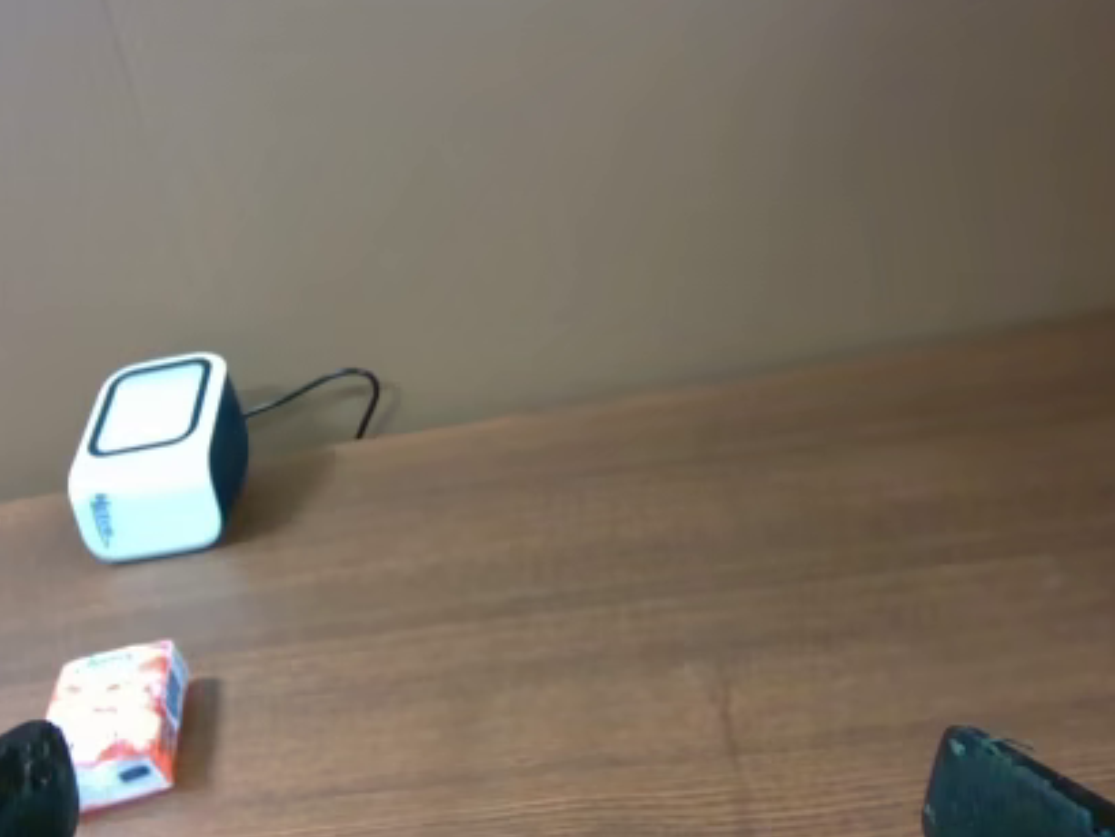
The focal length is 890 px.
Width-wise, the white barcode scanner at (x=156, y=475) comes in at 10.7 cm.
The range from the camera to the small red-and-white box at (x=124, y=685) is 38.1 cm.
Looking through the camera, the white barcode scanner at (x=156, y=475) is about 52.1 cm away.
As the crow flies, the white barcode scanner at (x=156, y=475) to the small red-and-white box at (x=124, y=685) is 16.9 cm.
